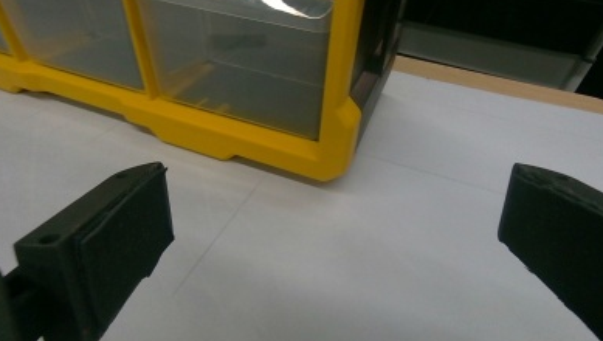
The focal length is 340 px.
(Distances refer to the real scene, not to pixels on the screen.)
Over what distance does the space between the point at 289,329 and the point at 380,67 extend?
0.16m

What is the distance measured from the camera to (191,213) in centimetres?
18.4

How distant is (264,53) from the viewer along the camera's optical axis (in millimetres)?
171

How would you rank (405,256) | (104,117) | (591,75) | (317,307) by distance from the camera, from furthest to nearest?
(591,75) > (104,117) > (405,256) > (317,307)

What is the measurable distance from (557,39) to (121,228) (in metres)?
1.61

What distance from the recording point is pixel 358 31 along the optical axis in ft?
0.49

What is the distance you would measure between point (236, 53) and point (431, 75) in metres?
0.27

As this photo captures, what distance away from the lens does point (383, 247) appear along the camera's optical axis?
17.3 cm

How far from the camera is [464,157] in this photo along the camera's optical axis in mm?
234

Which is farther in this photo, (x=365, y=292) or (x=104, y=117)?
(x=104, y=117)

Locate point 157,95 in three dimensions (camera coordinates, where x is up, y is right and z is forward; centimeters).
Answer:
(4.9, -9.4, 22.0)

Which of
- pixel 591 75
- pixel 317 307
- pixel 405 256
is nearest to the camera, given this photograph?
pixel 317 307

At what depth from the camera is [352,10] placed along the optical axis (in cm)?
13.5

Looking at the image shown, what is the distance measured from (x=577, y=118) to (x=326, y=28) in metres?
0.27

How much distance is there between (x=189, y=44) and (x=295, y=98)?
66 mm

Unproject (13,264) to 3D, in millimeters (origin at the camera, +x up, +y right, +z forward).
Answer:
(-42, -128, 151)

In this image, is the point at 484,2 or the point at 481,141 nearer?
the point at 481,141

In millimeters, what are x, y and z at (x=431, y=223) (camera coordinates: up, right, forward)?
(-30, 72, 186)

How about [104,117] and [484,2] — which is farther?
[484,2]

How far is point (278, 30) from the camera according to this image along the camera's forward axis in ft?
0.52

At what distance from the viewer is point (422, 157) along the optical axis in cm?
23.1

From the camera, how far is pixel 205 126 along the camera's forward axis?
20.3 cm

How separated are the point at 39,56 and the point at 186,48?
0.449 feet
